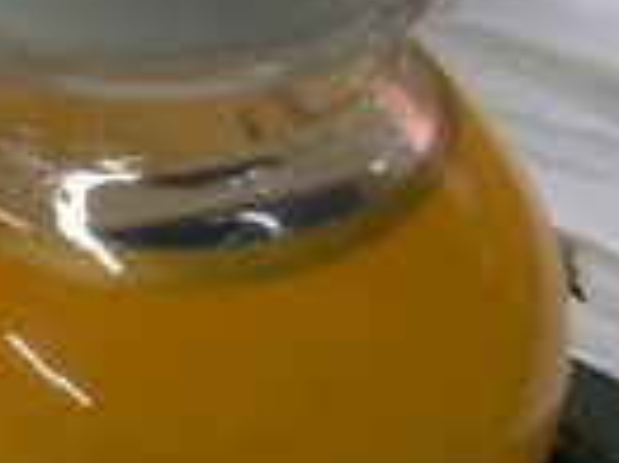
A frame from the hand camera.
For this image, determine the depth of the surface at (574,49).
approximately 33.5 cm
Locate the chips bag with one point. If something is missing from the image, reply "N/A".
N/A
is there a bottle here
yes
